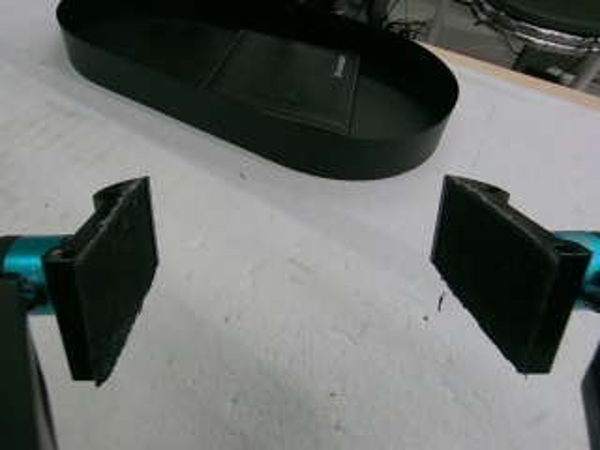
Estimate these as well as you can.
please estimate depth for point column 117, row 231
around 8.8 centimetres
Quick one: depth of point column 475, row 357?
around 17.5 centimetres
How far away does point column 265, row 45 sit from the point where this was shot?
around 30.6 centimetres
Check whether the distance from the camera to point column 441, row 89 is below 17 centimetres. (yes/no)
no
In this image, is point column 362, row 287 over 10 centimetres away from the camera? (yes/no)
yes
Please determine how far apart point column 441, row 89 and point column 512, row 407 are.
around 20.6 centimetres
